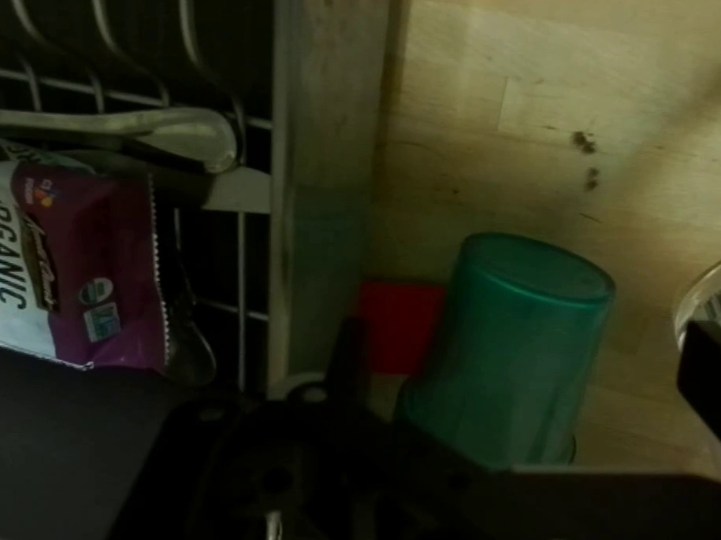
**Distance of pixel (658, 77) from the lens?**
21.7 cm

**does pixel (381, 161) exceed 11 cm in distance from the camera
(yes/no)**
Yes

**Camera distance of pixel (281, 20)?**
13.1 cm

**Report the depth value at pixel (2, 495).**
20.4 cm

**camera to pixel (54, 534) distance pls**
19.3 cm

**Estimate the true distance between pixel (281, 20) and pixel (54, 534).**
17.3 cm

